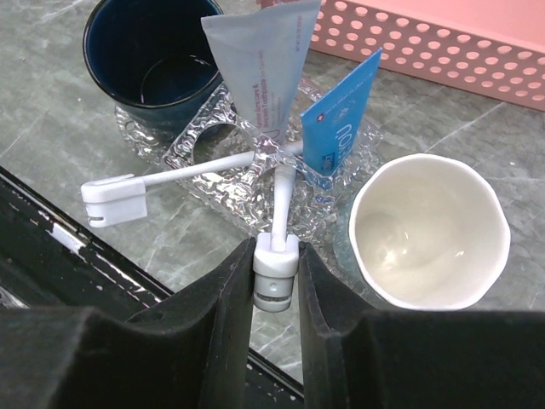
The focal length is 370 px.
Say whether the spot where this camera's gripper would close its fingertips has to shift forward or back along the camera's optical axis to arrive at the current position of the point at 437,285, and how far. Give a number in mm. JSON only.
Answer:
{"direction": "forward", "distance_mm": 64}

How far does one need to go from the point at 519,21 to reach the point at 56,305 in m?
0.47

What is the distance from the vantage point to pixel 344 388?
4.7 cm

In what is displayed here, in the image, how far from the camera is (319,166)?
213 mm

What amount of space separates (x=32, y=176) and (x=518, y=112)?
41.8cm

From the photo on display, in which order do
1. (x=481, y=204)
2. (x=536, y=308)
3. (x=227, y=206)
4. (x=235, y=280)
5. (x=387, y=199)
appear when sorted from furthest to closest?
1. (x=536, y=308)
2. (x=387, y=199)
3. (x=227, y=206)
4. (x=481, y=204)
5. (x=235, y=280)

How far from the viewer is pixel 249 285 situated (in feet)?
0.41

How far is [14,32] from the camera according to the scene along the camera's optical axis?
32.8 cm

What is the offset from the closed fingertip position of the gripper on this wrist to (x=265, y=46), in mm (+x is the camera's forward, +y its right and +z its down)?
(16, -5, -89)

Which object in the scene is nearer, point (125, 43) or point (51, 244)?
point (125, 43)

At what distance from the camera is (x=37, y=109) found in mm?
317

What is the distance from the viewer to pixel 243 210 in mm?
221

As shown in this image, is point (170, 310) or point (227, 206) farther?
point (227, 206)

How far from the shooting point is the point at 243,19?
0.486 ft

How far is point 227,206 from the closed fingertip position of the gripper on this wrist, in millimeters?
82

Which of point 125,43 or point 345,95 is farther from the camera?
point 125,43

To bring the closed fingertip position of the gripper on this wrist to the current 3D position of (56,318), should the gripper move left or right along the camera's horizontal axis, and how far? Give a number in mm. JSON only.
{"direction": "left", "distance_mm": 21}

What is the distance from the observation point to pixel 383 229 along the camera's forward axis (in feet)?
0.97

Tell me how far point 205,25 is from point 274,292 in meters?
0.11

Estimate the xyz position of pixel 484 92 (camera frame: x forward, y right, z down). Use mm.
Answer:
(309, 184, -97)

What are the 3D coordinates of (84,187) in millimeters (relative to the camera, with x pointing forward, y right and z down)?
(178, -89, -8)

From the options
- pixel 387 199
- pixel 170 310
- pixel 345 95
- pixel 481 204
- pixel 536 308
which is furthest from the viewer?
pixel 536 308

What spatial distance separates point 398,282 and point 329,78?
0.592ft

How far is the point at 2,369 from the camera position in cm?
3.2

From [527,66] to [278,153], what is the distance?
0.20 m

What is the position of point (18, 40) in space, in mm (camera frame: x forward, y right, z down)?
(327, -220, -142)

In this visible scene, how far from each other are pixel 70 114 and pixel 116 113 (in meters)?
0.04
